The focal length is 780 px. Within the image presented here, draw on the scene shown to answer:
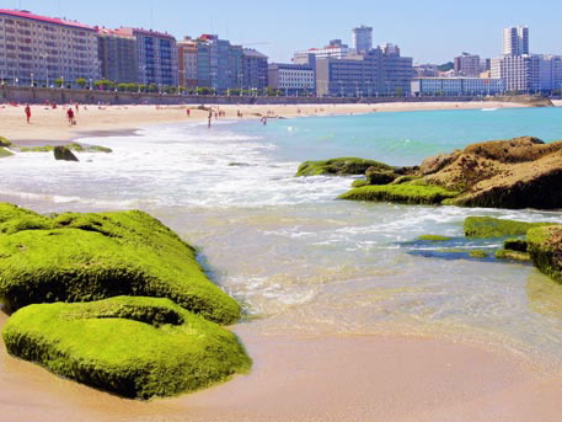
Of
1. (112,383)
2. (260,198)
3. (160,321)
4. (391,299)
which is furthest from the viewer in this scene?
(260,198)

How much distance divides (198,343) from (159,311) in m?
0.56

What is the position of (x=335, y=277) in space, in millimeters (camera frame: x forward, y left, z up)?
(10181, -710, -869)

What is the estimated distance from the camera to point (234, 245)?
1250 centimetres

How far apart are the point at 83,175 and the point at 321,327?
62.8 ft

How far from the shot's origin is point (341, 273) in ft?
34.2

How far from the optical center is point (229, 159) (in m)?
35.5

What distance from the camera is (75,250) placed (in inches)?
328

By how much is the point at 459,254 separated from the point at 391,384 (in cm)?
588

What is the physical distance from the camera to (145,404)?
564cm

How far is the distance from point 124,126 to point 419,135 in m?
29.8

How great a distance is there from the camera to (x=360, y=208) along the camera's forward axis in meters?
17.0

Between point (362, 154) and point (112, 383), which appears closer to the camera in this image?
point (112, 383)

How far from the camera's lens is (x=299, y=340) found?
748 cm

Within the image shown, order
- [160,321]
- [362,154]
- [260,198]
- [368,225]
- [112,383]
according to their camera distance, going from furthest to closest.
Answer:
[362,154], [260,198], [368,225], [160,321], [112,383]

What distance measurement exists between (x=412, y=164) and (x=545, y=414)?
2906 centimetres

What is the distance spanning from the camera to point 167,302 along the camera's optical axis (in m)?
7.16

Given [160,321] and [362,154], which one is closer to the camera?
[160,321]

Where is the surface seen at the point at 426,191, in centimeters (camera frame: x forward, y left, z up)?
(1801, -337, 46)

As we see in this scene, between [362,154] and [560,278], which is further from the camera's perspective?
[362,154]

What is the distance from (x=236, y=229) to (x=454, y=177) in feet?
22.6

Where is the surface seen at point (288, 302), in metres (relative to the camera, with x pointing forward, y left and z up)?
(8.96, -0.09, -1.05)

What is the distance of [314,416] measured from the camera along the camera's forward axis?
18.2 ft
